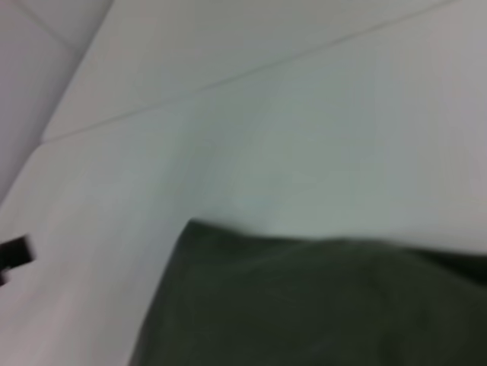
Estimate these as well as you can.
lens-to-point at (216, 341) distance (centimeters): 28.9
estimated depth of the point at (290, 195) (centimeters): 32.0
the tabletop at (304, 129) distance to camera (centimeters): 34.8
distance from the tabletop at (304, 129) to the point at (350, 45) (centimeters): 7.8
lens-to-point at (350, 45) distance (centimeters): 36.4
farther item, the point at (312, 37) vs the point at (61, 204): point at (61, 204)
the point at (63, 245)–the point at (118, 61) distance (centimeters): 32.3
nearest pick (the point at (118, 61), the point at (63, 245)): point at (63, 245)
